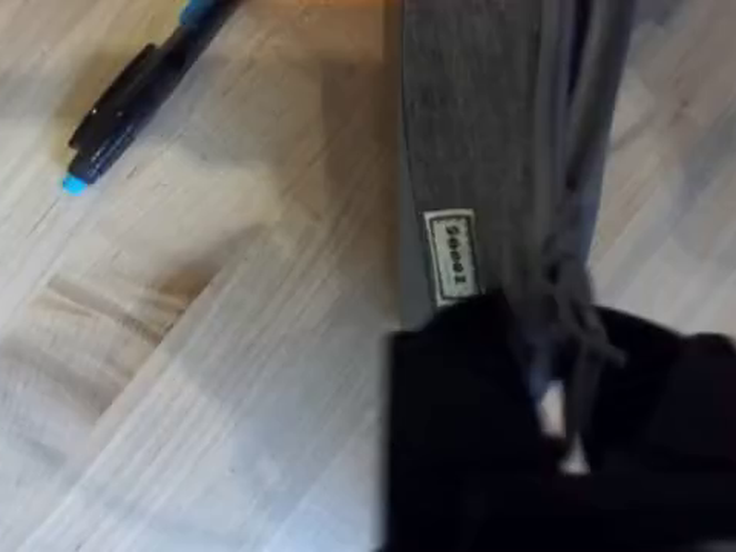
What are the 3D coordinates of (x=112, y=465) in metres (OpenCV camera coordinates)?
(-0.103, 0.077, 0.230)

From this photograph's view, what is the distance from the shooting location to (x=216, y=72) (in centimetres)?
21.7

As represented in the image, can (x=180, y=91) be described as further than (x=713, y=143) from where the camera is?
No

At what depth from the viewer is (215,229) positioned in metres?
0.23

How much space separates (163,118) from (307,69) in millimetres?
59

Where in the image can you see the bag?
[494, 140]

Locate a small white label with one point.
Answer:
[451,255]

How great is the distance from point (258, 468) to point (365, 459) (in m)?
0.05

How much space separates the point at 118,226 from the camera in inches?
8.54

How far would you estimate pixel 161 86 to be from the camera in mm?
209

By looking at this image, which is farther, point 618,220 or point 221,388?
point 618,220

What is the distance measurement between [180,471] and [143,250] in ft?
0.31

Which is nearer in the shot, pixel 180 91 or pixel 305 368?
pixel 180 91

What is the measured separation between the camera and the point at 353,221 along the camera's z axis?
238 millimetres

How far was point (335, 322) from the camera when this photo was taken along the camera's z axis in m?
0.24

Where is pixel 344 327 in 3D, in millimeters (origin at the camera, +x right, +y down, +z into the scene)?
(-10, 22, 244)

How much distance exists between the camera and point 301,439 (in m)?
0.25

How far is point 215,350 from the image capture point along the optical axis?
0.763ft

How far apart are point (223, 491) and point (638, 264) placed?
0.23 m
